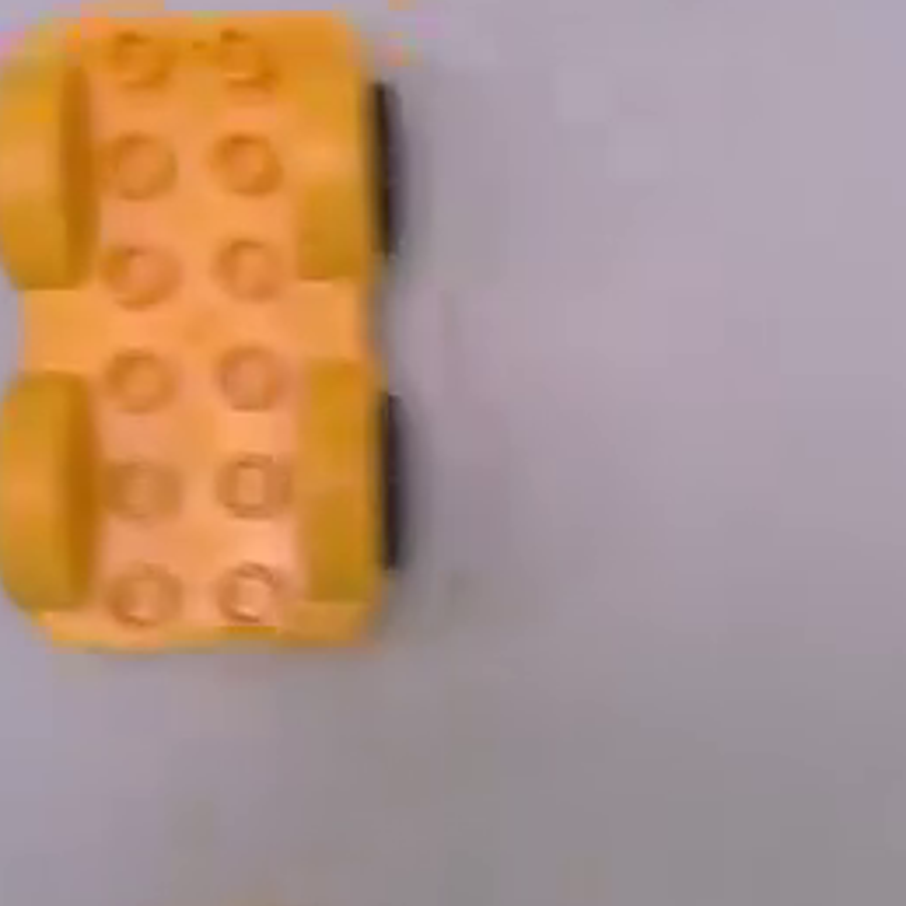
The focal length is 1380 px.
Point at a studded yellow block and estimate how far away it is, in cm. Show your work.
Position in the image: (176, 173)
Opposite edges: (174, 20), (187, 643)
Span in pixels = sqrt((187 - 174)^2 + (643 - 20)^2) = 623 px
Physical span ≈ 9.0 cm
Depth = focal length * physical span / span in pixels = 1380 * 9.0 / 623 = 19.9 cm
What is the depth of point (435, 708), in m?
0.218
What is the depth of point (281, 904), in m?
0.216
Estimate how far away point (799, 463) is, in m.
0.219
